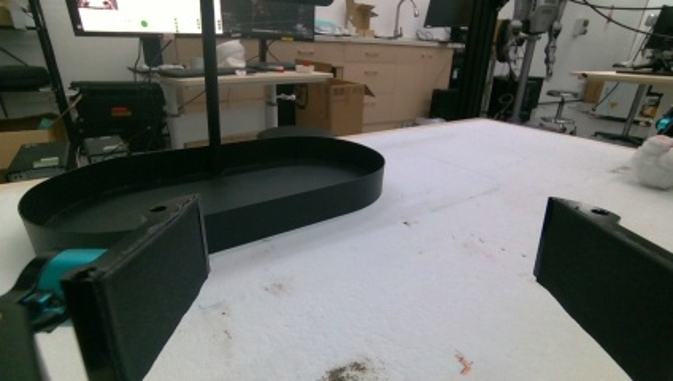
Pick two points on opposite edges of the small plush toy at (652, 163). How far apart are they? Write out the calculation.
Physical size ≈ 5.6 cm
Endpoints: (652, 137), (652, 186)
Size in the image = 186 − 137 = 49 px
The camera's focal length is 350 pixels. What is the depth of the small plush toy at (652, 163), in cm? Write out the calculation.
Depth = focal length × physical size / size in the image = 350 × 5.6 / 49 = 40.0 cm
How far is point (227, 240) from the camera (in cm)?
24.0
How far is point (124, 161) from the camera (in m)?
0.320
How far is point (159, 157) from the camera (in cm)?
33.5
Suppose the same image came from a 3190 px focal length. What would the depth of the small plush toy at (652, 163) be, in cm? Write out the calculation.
Depth = focal length × physical size / size in the image = 3190 × 5.6 / 49 = 364.6 cm
